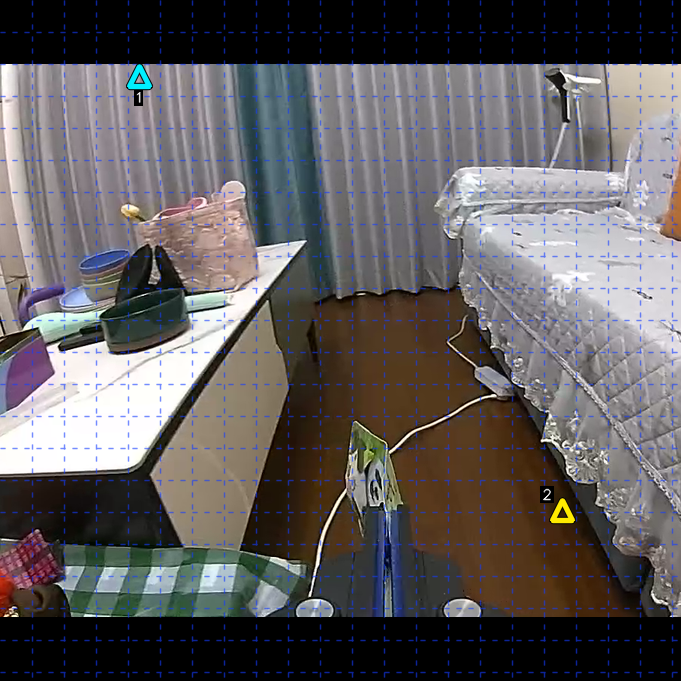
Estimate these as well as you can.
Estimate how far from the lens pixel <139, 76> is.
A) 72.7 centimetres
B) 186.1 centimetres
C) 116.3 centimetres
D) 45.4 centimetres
B)
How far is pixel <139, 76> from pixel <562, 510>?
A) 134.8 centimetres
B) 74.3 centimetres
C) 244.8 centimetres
C)
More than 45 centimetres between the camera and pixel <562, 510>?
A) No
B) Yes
B)
